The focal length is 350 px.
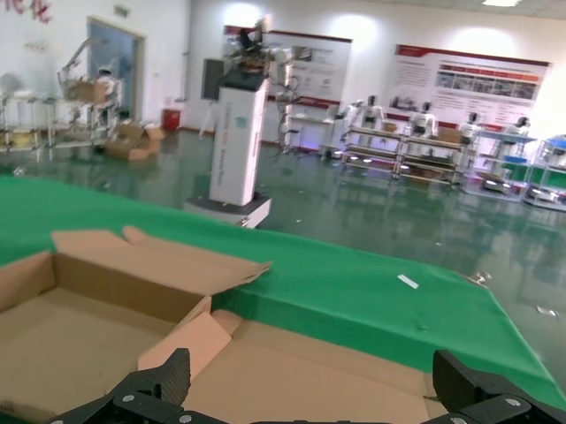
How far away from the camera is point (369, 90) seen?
6264 millimetres

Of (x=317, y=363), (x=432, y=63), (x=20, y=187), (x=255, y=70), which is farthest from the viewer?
(x=432, y=63)

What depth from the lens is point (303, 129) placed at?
6.447m

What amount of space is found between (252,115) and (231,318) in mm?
2145

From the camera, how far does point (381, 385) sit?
38.7cm

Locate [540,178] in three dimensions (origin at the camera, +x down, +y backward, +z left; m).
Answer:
(-0.543, -5.276, -3.940)

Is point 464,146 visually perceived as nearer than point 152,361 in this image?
No

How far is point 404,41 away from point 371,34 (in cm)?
57.9

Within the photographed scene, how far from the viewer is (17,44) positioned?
13.539ft

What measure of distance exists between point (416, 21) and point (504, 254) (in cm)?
450.2

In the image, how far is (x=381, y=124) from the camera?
6092mm

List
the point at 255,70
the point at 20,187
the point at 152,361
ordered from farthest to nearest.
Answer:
the point at 255,70, the point at 20,187, the point at 152,361

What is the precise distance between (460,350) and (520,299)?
2601 millimetres

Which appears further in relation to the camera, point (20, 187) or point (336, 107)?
point (336, 107)

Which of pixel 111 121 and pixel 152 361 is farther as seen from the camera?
pixel 111 121

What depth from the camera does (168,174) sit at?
429.9cm

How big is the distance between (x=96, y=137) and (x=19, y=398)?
550.2 cm

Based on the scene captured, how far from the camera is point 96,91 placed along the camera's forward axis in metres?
4.313

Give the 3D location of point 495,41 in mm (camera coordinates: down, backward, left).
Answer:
(-2896, -5722, -3522)

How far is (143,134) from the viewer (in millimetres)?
5035

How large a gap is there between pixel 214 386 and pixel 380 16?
22.642 ft

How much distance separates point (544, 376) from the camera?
43.1 cm

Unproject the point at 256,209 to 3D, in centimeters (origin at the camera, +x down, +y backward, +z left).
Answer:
(-3.2, -261.9, 21.1)
